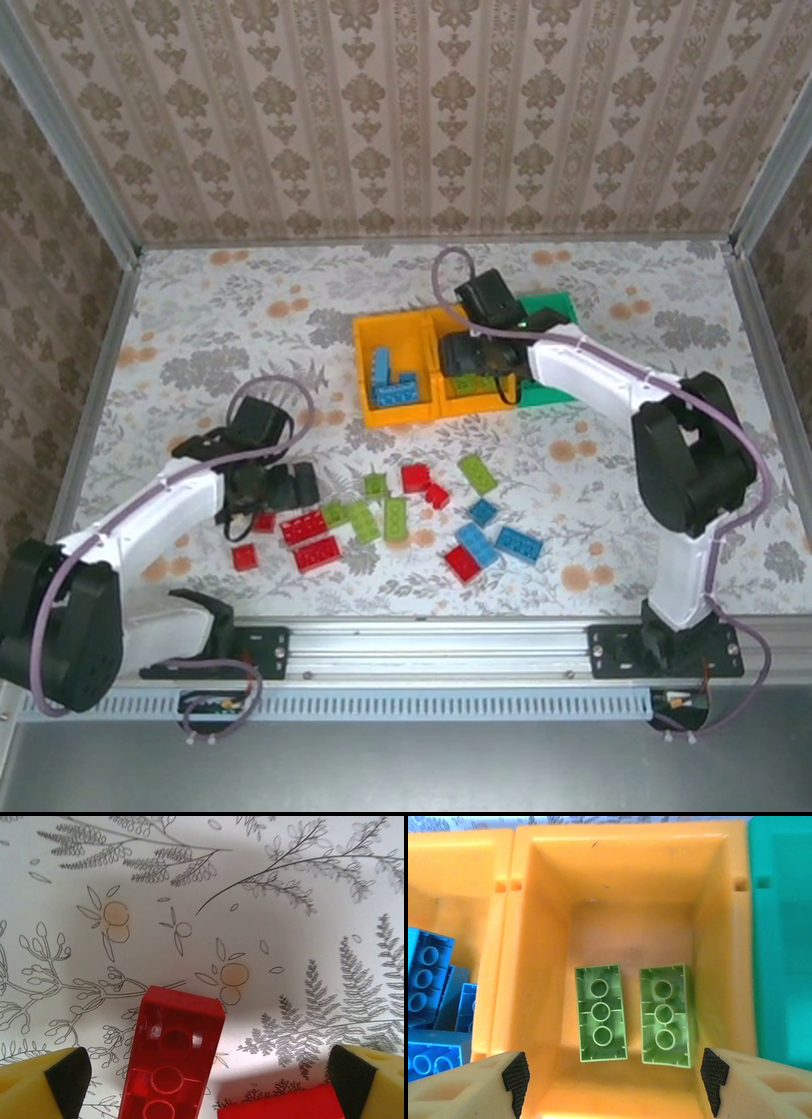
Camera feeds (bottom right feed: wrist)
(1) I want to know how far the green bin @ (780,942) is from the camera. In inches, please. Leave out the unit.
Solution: 4.3
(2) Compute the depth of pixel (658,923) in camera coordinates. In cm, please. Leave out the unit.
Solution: 19.3
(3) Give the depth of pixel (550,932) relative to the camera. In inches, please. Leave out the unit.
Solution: 6.4
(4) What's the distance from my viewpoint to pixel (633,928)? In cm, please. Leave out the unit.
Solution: 19.5
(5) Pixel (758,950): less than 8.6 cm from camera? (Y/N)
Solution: N
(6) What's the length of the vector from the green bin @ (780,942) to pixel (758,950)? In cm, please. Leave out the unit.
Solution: 1.1
